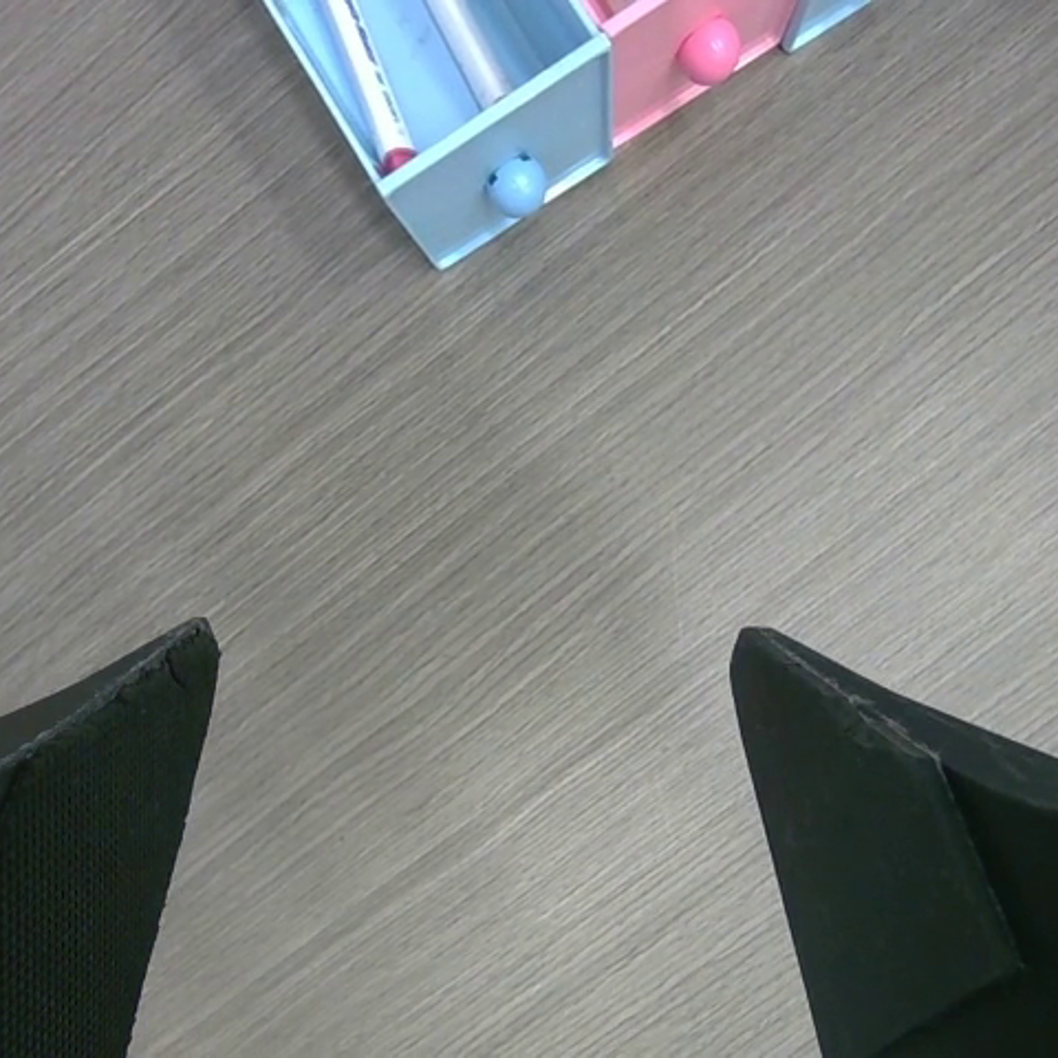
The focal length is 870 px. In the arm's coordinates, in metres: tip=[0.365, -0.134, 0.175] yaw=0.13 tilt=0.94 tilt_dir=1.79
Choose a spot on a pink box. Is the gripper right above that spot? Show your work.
Pink box: pixel (673, 45)
Going straight down, the gripper lands at: (537, 609)
Offset right in the picture ≈ 0.045 m
Offset up in the picture ≈ 0.172 m
Picture right, in the arm's axes = (cos(yaw), sin(yaw)) = (cos(0.13), sin(0.13)) = (0.992, 0.130)
Picture up, in the arm's axes = (-sin(yaw), cos(yaw)) = (-0.130, 0.992)
Move = offset right × picture right + offset up × picture up = 0.045 × (0.992, 0.130) + 0.172 × (-0.130, 0.992) = (0.022, 0.176) m
Goal = tip + move = (0.365, -0.134) + (0.022, 0.176) = (0.387, 0.042) m
Length of the move = √(0.022² + 0.176²) = 0.177 m
Lined up (within 0.02 m)? 0.177 ≥ 0.02, so no
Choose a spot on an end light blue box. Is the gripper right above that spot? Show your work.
End light blue box: pixel (448, 199)
Going straight down, the gripper lands at: (537, 609)
Offset right in the picture ≈ -0.024 m
Offset up in the picture ≈ 0.126 m
Picture right, in the arm's axes = (cos(yaw), sin(yaw)) = (cos(0.13), sin(0.13)) = (0.992, 0.130)
Picture up, in the arm's axes = (-sin(yaw), cos(yaw)) = (-0.130, 0.992)
Move = offset right × picture right + offset up × picture up = -0.024 × (0.992, 0.130) + 0.126 × (-0.130, 0.992) = (-0.040, 0.122) m
Goal = tip + move = (0.365, -0.134) + (-0.040, 0.122) = (0.325, -0.012) m
Length of the move = √((-0.040)² + 0.122²) = 0.128 m
Lined up (within 0.02 m)? 0.128 ≥ 0.02, so no
